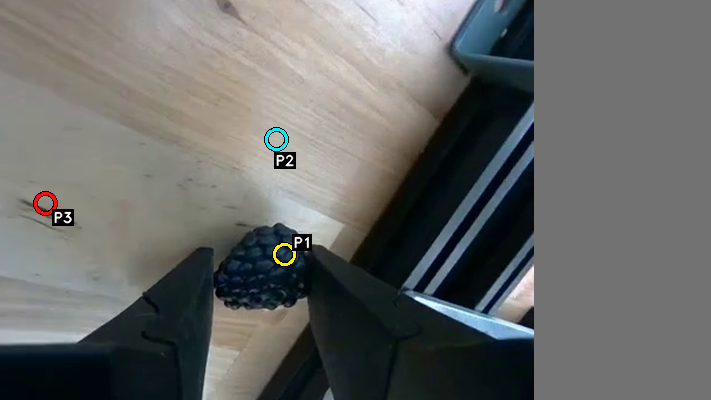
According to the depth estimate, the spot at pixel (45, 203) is 8.0 centimetres from the camera.
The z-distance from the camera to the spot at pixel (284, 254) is 10.0 centimetres.
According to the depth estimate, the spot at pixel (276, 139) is 10.0 centimetres from the camera.
